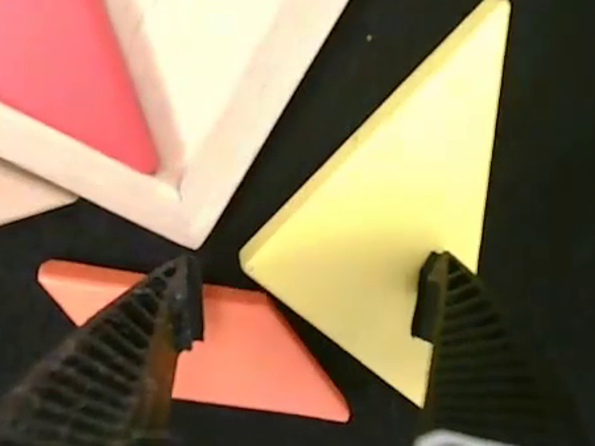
Query: From the viewpoint of this shot, is pixel (152, 86) under 7 cm away?
Result: No.
Query: distance camera pixel (210, 343)
[centimeters]
Result: About 13.1 cm.
Query: Pixel (376, 327) — depth? [centimeters]
Result: About 13.5 cm.
Query: how far away is pixel (127, 168) from the camera in this shot
[centimeters]
Result: About 10.9 cm.
